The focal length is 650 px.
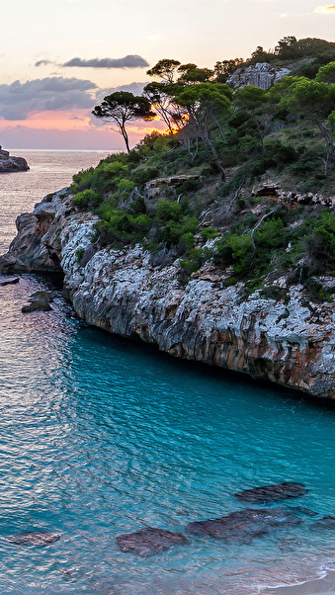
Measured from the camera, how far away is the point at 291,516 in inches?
902

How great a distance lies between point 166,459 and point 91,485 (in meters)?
3.78

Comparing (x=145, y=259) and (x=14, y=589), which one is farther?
(x=145, y=259)

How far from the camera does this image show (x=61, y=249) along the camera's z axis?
57309 mm

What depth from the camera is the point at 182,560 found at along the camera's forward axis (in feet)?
66.0

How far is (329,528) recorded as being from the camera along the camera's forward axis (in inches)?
871

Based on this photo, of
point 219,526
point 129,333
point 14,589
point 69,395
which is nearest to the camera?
point 14,589

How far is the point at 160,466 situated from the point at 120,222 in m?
25.1

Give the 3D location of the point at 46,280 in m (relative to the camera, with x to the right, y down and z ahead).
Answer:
(-11.20, -1.62, 59.77)

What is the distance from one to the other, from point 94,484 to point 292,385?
13313mm

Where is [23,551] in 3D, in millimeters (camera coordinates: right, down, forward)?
(-4591, 8050, 20532)

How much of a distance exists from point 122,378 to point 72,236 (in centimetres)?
1965

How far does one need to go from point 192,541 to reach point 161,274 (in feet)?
75.3

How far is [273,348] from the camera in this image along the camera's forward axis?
3450 centimetres

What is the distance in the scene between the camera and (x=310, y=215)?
39583 millimetres

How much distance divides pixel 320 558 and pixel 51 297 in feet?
121

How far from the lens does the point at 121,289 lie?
144 ft

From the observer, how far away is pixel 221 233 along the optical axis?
138 feet

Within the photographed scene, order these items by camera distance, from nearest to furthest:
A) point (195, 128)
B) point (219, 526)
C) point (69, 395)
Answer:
1. point (219, 526)
2. point (69, 395)
3. point (195, 128)

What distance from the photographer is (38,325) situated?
150ft

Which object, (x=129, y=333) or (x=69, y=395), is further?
(x=129, y=333)

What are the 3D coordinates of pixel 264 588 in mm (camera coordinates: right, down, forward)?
(2771, 8343, 18689)

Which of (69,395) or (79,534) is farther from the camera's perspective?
(69,395)
